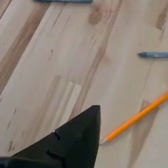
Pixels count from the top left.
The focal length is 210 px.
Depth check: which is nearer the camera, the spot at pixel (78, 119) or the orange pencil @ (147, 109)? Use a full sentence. In the depth comparison of the spot at pixel (78, 119) and the orange pencil @ (147, 109), the closer one is the spot at pixel (78, 119).
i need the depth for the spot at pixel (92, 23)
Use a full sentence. Looking through the camera, the spot at pixel (92, 23) is about 32.5 cm away.
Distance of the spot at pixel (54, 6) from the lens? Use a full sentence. The spot at pixel (54, 6) sits 31.8 cm from the camera.
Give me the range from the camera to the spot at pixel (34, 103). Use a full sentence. From where the picture was taken, the spot at pixel (34, 103) is about 29.1 cm away.
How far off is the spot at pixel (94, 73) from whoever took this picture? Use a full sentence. The spot at pixel (94, 73) is at a depth of 31.3 cm.
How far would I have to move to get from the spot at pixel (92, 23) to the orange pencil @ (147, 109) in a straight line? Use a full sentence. Between the spot at pixel (92, 23) and the orange pencil @ (147, 109), the distance is 15.6 cm.
